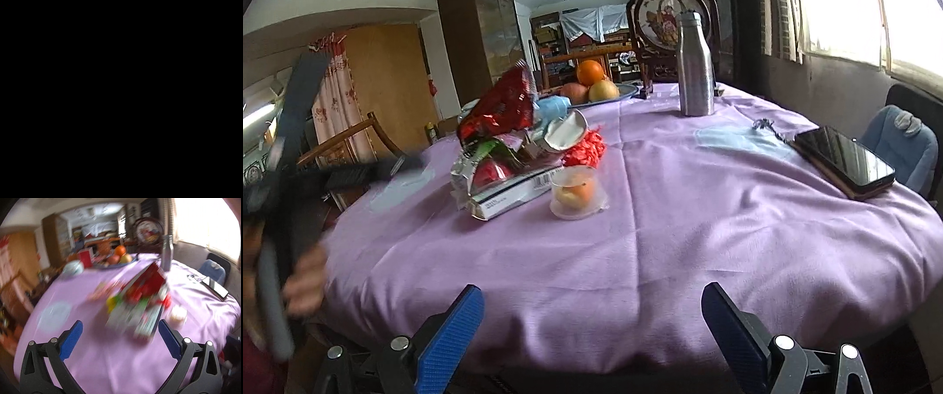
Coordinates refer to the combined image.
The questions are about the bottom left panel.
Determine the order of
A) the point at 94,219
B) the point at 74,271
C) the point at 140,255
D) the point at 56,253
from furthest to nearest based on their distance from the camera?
the point at 94,219
the point at 56,253
the point at 140,255
the point at 74,271

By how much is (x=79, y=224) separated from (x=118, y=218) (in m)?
1.805

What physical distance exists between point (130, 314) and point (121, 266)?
42.2 centimetres

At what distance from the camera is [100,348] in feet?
0.536

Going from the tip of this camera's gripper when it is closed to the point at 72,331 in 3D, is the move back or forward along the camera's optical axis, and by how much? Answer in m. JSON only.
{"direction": "back", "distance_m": 0.046}

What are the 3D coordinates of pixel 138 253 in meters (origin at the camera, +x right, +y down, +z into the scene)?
(0.136, -0.311, 0.650)

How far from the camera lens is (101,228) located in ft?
12.105

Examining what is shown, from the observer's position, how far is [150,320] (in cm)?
18.8

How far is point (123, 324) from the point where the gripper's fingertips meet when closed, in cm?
6.4

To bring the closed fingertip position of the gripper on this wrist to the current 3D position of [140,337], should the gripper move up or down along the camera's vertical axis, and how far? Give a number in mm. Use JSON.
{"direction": "down", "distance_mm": 55}

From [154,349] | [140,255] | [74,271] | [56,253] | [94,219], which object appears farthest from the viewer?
[94,219]

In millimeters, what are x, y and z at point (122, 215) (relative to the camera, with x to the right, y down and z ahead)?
(75, -3344, 2850)

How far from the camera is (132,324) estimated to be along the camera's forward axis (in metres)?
0.183

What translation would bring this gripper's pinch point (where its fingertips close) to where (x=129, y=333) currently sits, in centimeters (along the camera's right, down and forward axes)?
(1.9, 5.0, 6.0)

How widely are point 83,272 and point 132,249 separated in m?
2.521

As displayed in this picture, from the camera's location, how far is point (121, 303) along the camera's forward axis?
19.4 cm

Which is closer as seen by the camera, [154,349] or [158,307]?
[154,349]

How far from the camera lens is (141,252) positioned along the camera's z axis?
652 millimetres

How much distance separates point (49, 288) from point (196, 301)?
709mm

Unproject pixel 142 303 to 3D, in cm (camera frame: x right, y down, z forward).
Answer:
(4.3, 1.7, 18.4)

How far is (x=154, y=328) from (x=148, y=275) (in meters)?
0.110

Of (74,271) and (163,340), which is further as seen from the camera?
(74,271)

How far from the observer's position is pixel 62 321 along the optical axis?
22.8 cm

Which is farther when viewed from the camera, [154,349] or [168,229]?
[168,229]

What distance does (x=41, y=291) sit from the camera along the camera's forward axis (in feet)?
4.276

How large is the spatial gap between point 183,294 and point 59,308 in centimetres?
45.1

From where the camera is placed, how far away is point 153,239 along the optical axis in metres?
0.587
